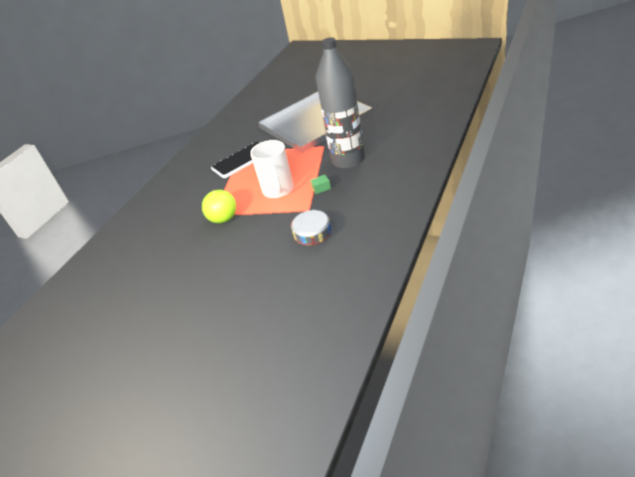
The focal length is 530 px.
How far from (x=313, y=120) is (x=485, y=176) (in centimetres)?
92.8

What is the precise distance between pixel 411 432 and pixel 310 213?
0.738 metres

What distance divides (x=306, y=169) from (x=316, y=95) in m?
0.388

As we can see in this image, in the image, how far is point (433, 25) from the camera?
1808 mm

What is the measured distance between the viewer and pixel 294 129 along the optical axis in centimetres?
152.1

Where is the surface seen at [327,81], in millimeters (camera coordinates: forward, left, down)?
(1187, -23, -352)

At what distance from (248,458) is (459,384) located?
1.101 feet

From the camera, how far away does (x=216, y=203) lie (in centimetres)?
120.3

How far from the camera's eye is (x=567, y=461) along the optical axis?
1602mm

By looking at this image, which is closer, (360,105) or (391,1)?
(360,105)

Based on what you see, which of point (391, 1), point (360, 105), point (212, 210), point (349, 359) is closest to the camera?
point (349, 359)

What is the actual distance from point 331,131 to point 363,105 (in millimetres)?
299

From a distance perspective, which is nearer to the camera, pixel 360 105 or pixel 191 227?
pixel 191 227

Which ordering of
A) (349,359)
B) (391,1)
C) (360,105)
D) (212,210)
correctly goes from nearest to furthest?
(349,359)
(212,210)
(360,105)
(391,1)

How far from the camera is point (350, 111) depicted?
124.1 centimetres

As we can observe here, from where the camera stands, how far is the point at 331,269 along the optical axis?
3.513ft

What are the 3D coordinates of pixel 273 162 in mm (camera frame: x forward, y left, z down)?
(1227, 103, -177)

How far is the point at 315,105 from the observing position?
1.609 metres

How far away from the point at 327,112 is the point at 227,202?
1.037 ft

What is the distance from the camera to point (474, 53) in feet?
5.561

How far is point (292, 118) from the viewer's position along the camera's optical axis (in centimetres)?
157.3

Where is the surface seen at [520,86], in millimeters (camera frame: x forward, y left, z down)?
(931, -359, -267)
